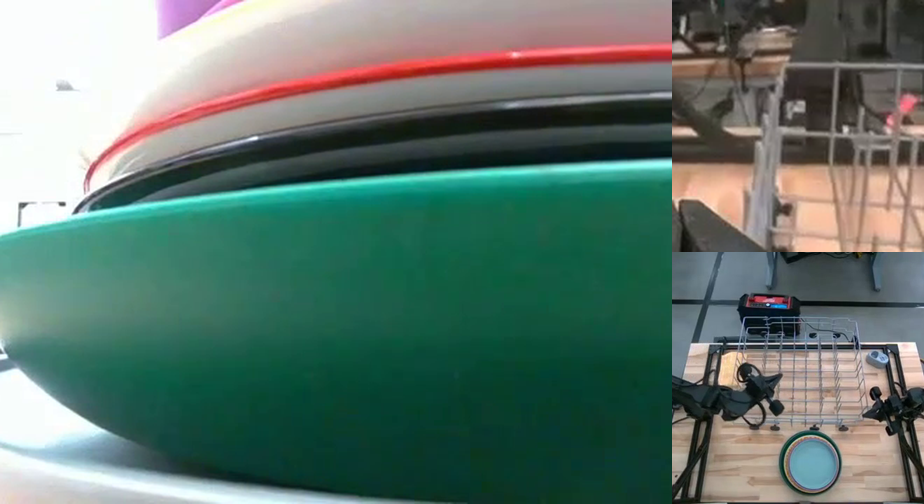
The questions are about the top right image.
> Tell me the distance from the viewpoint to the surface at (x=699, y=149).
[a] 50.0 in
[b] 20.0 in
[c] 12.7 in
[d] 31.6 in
[d]
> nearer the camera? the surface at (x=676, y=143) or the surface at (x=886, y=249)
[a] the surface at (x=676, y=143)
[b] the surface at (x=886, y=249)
[b]
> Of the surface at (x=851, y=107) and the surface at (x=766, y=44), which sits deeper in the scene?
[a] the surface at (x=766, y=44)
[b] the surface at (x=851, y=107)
[a]
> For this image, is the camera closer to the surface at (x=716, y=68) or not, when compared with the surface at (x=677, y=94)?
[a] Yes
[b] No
[b]
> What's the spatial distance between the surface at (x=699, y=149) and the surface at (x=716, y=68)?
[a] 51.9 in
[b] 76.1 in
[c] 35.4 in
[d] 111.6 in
[a]
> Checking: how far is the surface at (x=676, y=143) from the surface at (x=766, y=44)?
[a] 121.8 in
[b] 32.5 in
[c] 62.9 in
[c]
